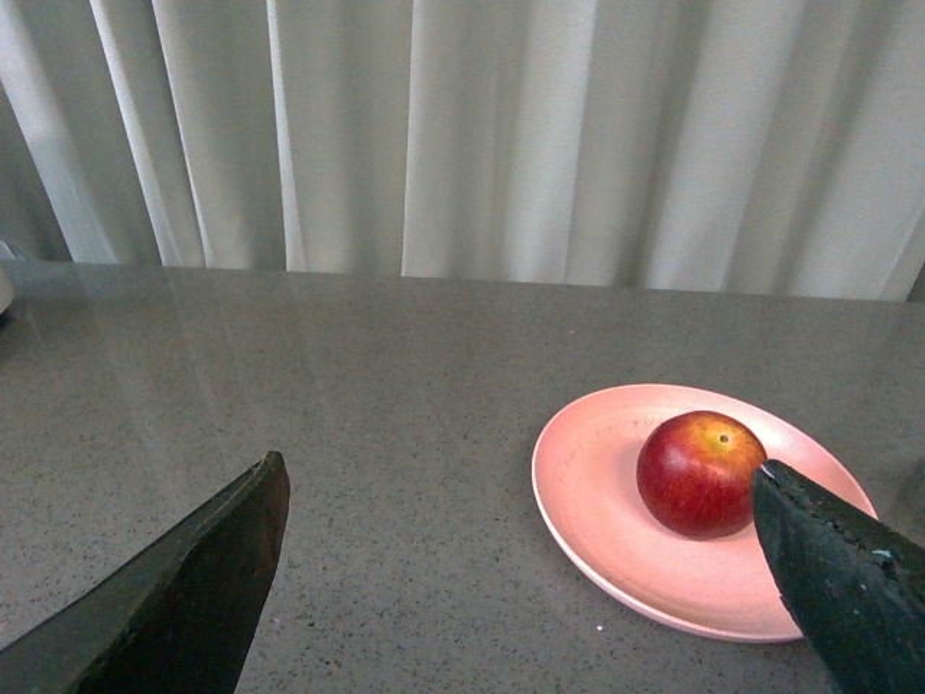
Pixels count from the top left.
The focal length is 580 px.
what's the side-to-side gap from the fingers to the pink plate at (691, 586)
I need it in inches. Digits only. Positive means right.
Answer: 5.2
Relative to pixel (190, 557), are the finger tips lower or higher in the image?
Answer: higher
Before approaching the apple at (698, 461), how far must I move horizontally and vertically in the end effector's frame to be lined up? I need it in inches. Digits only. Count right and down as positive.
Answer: 5.4, 6.4
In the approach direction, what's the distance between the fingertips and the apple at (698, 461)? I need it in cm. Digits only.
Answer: 19.4
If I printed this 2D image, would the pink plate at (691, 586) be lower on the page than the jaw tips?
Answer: yes
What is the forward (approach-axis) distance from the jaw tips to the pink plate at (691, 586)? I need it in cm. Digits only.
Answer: 15.6
